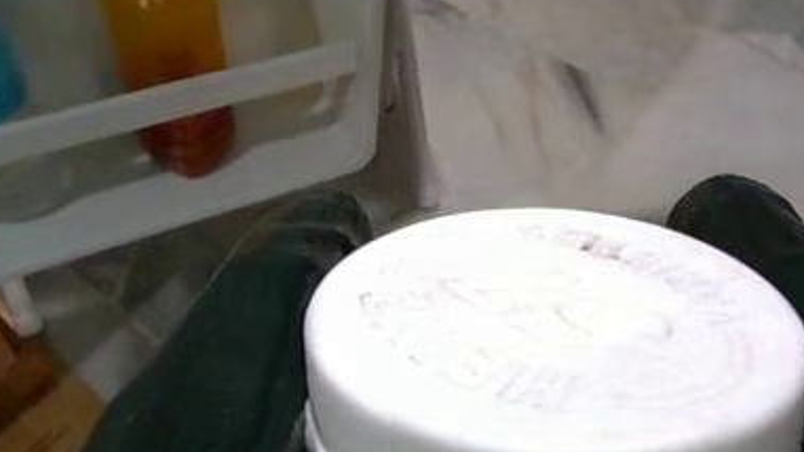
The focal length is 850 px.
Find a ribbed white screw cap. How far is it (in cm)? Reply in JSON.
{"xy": [560, 364], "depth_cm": 5.9}
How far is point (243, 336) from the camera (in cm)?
6.4
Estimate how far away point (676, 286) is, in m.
0.067
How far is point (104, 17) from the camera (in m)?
0.480
